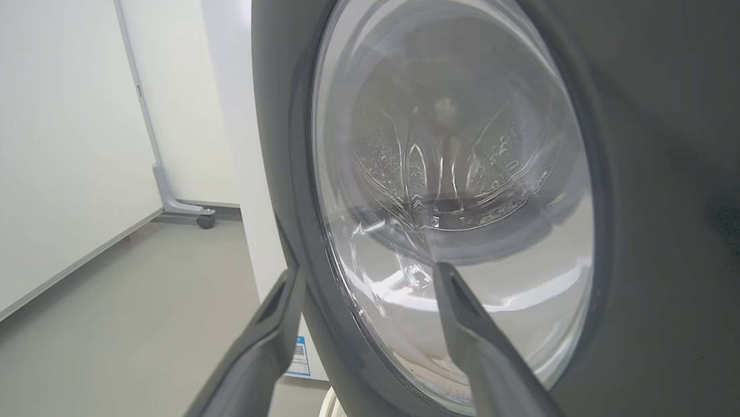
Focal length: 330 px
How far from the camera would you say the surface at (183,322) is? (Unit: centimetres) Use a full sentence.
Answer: The surface at (183,322) has a depth from the camera of 66.5 centimetres.
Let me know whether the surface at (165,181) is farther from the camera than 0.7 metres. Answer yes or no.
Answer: Yes.
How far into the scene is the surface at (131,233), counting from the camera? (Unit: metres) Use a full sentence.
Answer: The z-distance from the camera to the surface at (131,233) is 0.986 metres.
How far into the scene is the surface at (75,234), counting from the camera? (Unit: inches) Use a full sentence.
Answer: The depth of the surface at (75,234) is 30.2 inches.
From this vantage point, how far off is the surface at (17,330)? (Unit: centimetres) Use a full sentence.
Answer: From where the picture was taken, the surface at (17,330) is about 62.0 centimetres away.
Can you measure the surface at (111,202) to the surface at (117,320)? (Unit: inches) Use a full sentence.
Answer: From the surface at (111,202) to the surface at (117,320) it is 14.1 inches.
